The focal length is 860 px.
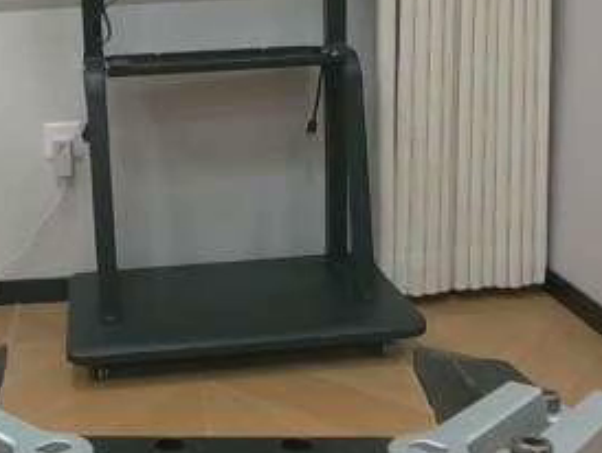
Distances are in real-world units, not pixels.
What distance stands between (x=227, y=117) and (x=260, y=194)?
201 millimetres

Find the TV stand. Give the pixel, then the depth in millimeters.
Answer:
[225, 183], 1997 millimeters

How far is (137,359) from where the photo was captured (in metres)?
1.59

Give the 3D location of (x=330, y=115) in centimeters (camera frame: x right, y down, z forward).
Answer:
(6.0, -24.2, 189.6)

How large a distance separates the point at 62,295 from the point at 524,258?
106.1cm

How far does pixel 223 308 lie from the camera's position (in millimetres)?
1763

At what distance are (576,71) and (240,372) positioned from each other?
0.93 meters

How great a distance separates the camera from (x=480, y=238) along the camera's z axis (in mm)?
2003

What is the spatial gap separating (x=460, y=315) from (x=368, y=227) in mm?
333

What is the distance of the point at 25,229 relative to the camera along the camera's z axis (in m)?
1.93

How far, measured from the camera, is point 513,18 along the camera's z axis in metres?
1.86

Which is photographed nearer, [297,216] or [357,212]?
[357,212]

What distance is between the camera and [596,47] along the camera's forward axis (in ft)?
5.86

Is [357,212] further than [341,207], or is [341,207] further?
[341,207]

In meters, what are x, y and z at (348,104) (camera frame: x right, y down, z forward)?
(0.090, -0.245, 1.746)

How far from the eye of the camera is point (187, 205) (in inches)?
78.58

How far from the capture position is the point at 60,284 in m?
1.99
